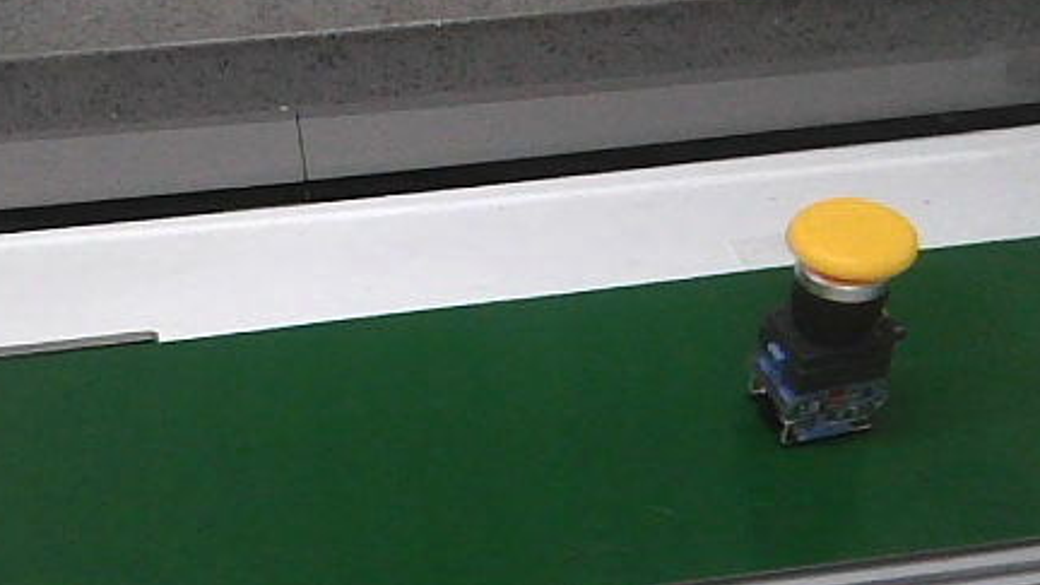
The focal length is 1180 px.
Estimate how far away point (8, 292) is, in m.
0.590
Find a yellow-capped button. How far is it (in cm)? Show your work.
Pixel: (848, 239)
Edge pixels: (788, 240), (918, 240)
Apparent size = 918 - 788 = 130 px
Physical size ~ 3.7 cm
Depth = focal length * physical size / apparent size = 1180 * 3.7 / 130 = 33.6 cm
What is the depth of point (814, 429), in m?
0.392
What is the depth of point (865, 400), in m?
0.388
